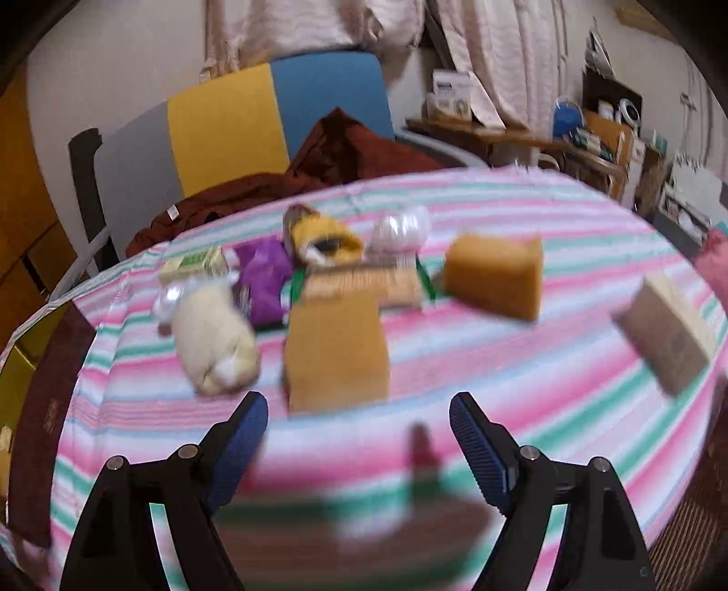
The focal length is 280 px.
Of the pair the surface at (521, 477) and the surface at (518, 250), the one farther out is the surface at (518, 250).
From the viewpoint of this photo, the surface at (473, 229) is 28 cm away.
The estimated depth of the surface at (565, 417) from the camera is 12 cm.
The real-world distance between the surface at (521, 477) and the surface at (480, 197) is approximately 39 cm.
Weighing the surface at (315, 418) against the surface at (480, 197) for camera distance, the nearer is the surface at (315, 418).
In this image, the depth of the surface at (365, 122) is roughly 78 cm.
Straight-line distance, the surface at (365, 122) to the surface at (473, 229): 75 cm.
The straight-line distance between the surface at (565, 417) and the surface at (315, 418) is 15 cm.
